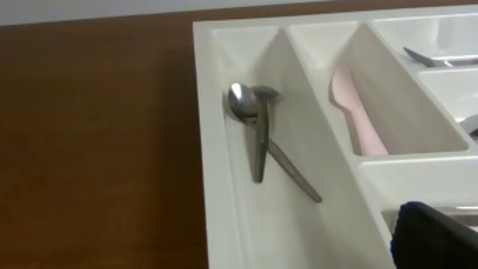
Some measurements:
* **range to the shiny metal utensil seen at (247, 98):** 409 mm
* **end effector lateral offset to the shiny metal utensil seen at (247, 98):** Right: 55 mm
